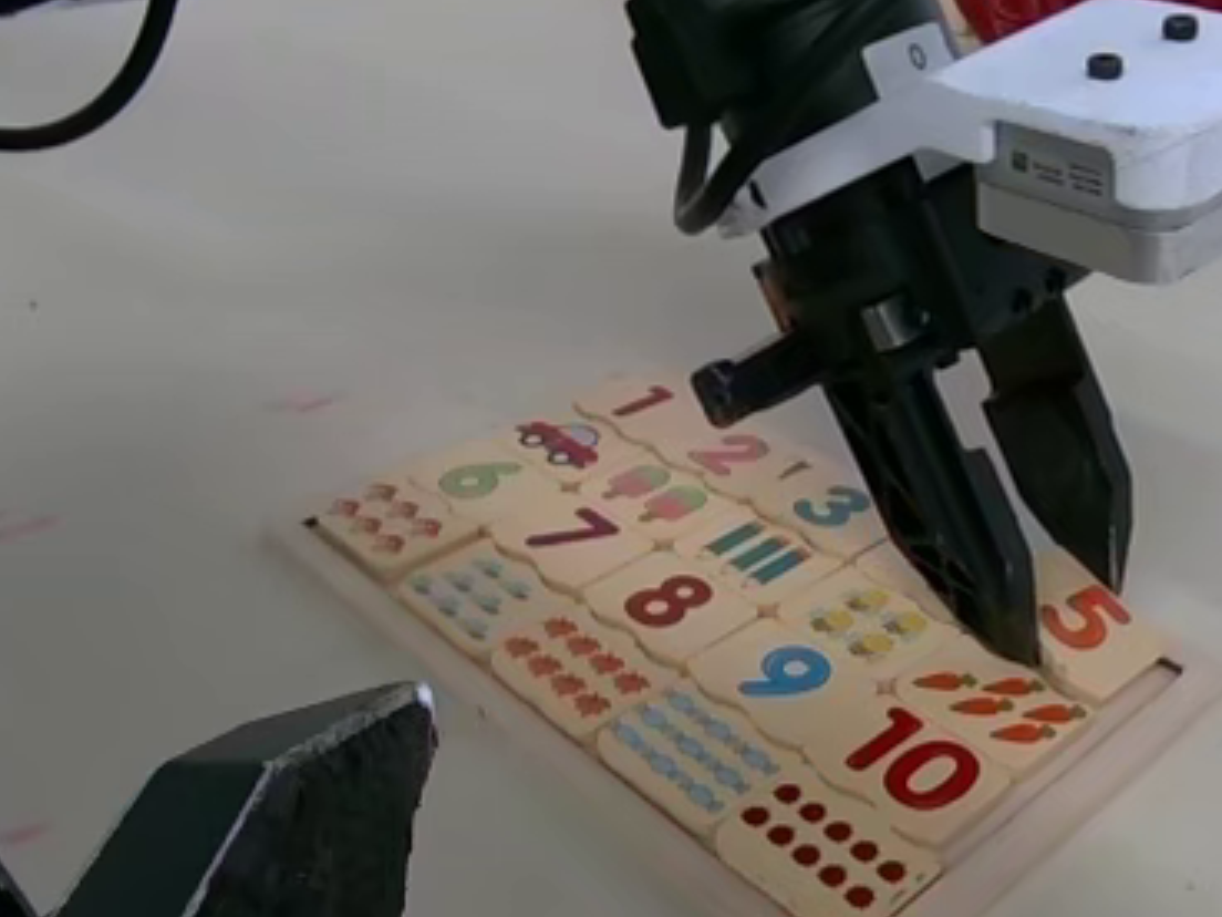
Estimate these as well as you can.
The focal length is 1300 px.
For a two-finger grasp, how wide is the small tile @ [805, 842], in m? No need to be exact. I'd say 0.04 meters.
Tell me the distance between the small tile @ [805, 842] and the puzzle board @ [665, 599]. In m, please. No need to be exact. 0.08 meters
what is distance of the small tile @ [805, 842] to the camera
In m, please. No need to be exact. Estimated at 0.25 meters.
